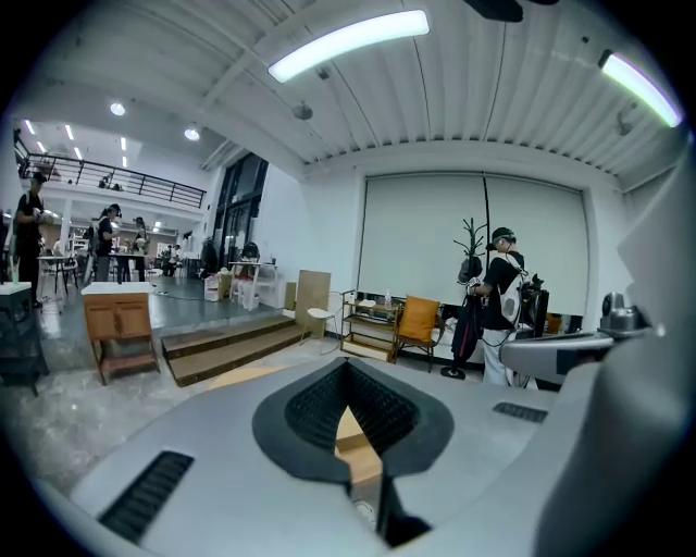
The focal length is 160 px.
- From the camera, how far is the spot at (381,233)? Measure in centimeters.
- 229.2 centimeters
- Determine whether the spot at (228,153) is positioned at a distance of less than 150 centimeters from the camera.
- no
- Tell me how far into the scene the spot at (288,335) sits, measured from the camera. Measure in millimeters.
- 2061 millimeters
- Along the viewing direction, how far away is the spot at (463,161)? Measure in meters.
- 1.580 meters
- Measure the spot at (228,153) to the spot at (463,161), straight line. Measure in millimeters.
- 5891 millimeters
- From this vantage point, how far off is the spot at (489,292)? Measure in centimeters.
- 110.9 centimeters
